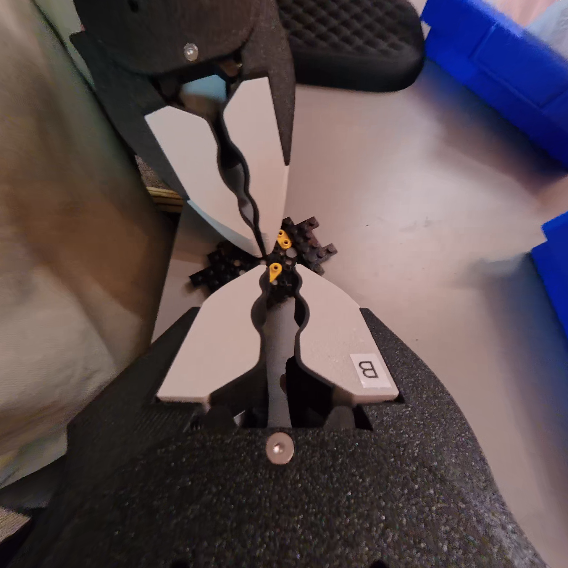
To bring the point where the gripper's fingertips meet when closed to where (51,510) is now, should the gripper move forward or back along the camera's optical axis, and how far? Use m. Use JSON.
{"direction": "back", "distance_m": 0.100}

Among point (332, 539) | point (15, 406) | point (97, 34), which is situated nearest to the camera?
point (332, 539)

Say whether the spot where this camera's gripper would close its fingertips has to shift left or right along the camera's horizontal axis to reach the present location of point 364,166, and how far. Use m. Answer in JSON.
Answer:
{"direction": "right", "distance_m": 0.069}

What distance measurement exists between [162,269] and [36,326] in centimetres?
10.2

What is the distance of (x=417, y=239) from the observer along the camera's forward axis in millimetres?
183

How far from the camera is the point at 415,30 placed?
223mm

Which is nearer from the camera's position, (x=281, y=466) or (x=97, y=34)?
(x=281, y=466)

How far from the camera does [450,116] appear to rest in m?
0.223

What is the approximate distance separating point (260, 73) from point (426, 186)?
155mm

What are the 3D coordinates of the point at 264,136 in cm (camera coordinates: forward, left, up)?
(12.6, 1.0, 7.8)

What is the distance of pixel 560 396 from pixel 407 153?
0.208 meters

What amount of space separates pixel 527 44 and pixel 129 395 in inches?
12.84

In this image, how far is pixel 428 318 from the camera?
16.6 centimetres

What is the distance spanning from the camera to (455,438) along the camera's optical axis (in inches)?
2.19

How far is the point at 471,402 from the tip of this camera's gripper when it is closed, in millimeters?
148

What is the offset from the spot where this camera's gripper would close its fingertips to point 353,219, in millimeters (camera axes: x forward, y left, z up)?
(40, -55, 41)

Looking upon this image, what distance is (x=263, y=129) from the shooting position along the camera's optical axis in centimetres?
12.4

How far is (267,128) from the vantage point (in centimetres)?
12.5

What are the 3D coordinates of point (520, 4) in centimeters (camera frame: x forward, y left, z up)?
(21.5, -21.4, 25.2)

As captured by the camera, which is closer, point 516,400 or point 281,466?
point 281,466

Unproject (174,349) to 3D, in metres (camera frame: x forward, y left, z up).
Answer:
(0.076, 0.035, -0.021)

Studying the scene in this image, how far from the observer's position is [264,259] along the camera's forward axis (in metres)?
0.166

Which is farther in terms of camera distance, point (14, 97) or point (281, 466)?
point (14, 97)

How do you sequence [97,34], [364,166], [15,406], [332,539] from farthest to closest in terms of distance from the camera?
[364,166], [15,406], [97,34], [332,539]

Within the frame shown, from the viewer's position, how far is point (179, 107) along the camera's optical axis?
11.3 cm

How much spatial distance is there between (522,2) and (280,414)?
40.3cm

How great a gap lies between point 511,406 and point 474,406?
25 mm
